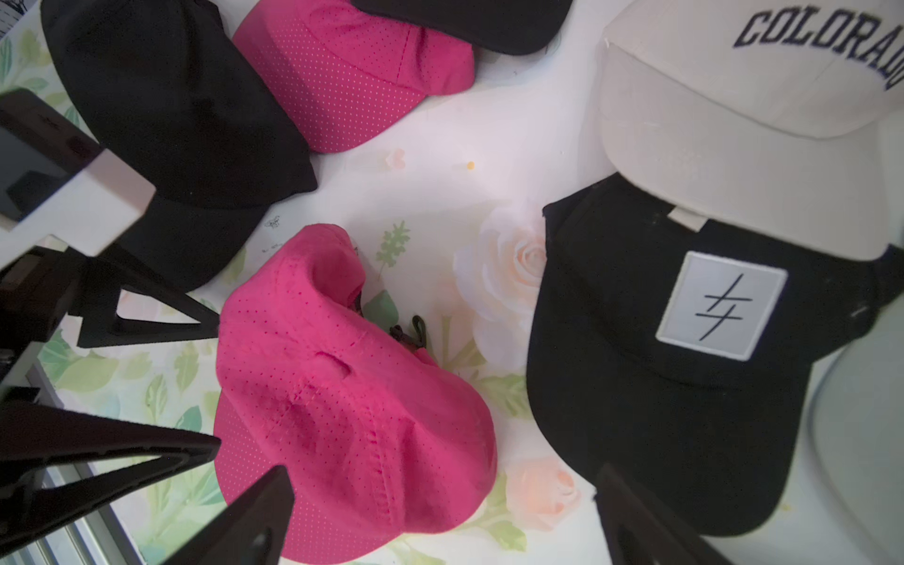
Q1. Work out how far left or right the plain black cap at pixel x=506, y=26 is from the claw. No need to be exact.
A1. 5 centimetres to the right.

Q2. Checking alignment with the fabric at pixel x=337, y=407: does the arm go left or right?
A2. Left.

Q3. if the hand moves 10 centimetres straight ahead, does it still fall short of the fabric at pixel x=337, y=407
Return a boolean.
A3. False

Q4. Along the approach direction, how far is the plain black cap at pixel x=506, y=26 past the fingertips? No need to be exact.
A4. Approx. 25 centimetres.

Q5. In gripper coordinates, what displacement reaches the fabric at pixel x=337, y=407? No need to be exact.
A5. 5 centimetres to the left, 3 centimetres down, 5 centimetres forward.

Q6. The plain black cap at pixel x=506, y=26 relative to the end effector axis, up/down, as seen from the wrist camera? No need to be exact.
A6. 15 centimetres up.

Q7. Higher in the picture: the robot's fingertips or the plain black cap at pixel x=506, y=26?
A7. The plain black cap at pixel x=506, y=26.

